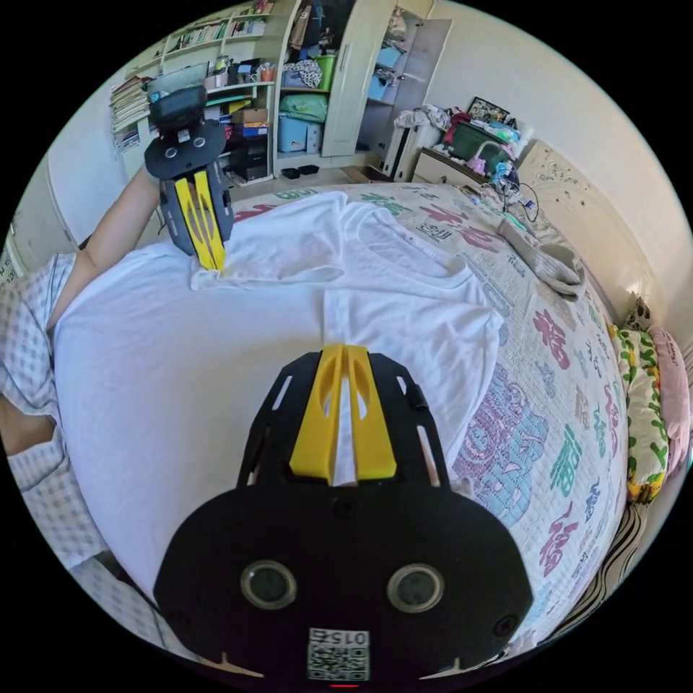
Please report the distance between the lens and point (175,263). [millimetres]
about 193 millimetres

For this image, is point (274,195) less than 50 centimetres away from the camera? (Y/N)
Y

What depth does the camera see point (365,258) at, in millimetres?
about 240 millimetres

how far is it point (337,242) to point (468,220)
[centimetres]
about 44.4 centimetres

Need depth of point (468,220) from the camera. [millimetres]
about 429 millimetres

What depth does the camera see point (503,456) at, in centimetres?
about 15.2 centimetres

